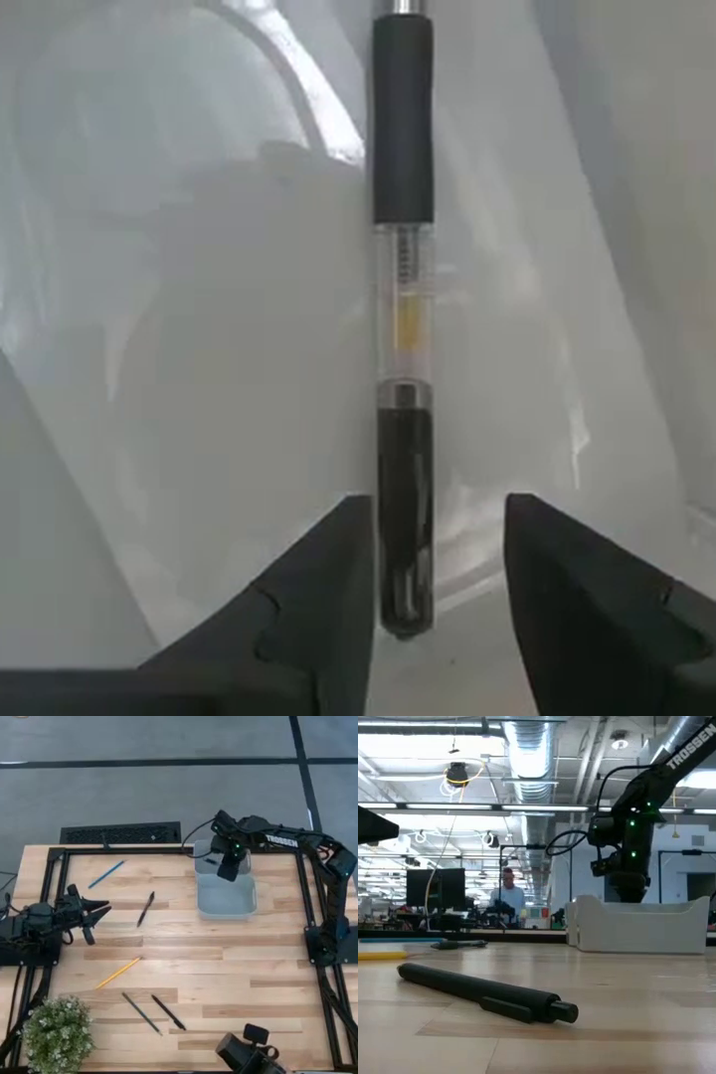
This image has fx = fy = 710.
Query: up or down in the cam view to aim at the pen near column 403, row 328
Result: up
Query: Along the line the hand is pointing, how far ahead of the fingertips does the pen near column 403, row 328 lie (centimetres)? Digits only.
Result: 4.3
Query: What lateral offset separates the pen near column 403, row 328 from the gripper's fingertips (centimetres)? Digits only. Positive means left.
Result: +0.4
